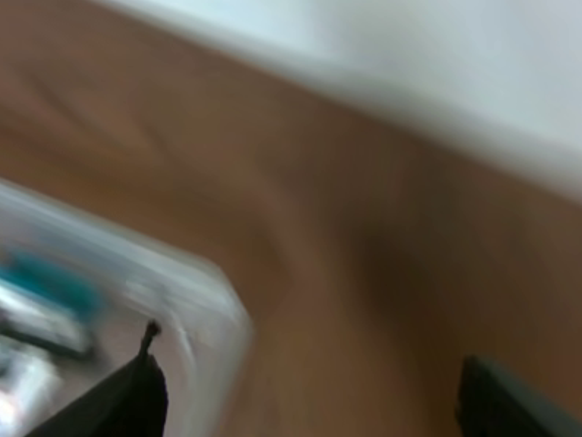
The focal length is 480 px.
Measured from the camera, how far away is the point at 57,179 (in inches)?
14.30

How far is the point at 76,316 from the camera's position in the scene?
333 millimetres

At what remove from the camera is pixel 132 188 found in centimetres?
36.9

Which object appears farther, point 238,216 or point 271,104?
point 271,104

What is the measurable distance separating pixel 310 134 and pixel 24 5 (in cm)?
26.7

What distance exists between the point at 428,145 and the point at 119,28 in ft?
0.951

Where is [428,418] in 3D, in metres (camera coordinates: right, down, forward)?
(0.102, 0.147, 0.345)

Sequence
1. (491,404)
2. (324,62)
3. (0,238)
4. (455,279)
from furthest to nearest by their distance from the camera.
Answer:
(324,62), (455,279), (0,238), (491,404)

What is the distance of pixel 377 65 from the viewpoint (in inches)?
16.58

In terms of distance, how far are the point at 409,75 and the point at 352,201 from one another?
0.130 metres

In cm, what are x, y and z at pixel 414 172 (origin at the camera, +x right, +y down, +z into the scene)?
(10.8, -4.0, 41.2)

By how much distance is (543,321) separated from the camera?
38.3 cm

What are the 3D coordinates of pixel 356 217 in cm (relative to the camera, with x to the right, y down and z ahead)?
(5.5, -0.1, 39.0)

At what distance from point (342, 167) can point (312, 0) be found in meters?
0.135

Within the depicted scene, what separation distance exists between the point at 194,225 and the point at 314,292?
105 mm

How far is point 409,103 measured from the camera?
435 mm

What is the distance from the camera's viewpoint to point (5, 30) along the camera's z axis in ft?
1.310

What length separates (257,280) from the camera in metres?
0.361

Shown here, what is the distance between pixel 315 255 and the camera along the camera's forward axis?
1.226ft

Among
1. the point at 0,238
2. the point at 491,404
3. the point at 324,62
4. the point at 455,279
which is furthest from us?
the point at 324,62

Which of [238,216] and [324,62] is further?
[324,62]

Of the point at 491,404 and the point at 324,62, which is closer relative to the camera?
the point at 491,404

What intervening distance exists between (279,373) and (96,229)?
17.0 centimetres
